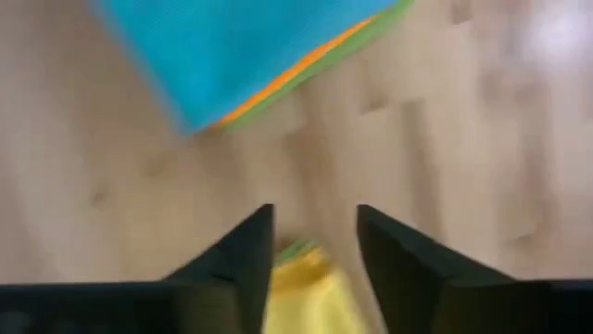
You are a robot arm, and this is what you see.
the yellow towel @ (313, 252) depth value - 0.21 m
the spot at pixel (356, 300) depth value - 0.22 m
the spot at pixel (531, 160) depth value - 0.23 m
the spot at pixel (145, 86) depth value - 0.18 m
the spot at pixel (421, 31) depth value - 0.20 m
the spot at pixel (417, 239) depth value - 0.08 m
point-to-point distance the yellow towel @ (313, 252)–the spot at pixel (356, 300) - 0.05 m
